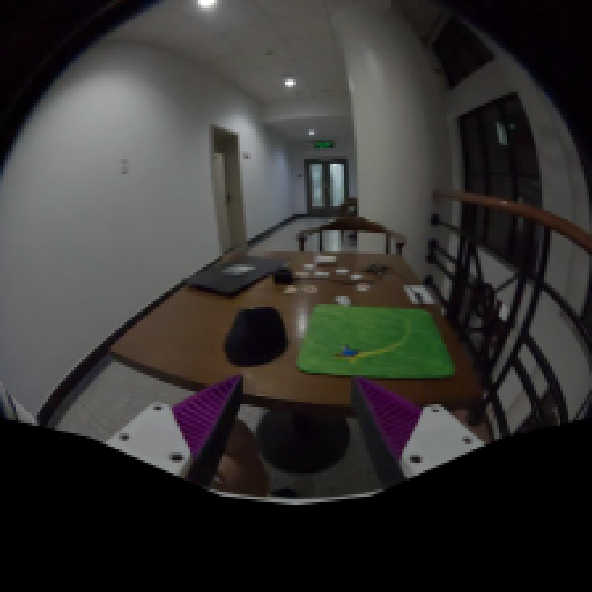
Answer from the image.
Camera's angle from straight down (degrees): 64 degrees
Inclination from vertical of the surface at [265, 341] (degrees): 44 degrees
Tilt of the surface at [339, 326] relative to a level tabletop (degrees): 1 degree
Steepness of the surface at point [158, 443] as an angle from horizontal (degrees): 21 degrees
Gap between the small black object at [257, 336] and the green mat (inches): 0.9 inches
